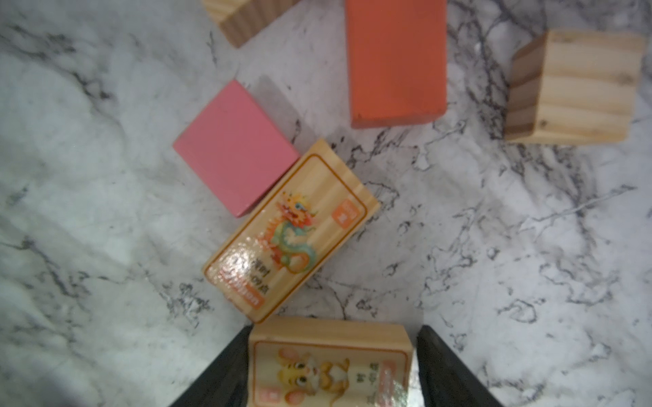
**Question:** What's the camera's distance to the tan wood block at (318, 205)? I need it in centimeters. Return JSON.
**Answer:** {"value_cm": 7.6}

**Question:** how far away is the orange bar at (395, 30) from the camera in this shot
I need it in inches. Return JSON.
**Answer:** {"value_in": 2.7}

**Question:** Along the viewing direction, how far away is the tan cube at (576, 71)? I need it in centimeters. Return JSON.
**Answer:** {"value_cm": 7.1}

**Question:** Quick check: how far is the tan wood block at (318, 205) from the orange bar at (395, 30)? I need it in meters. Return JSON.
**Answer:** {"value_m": 0.055}

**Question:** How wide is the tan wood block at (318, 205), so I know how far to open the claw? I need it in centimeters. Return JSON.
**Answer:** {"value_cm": 2.9}

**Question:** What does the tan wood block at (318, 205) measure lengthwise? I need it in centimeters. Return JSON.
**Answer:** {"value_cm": 6.0}

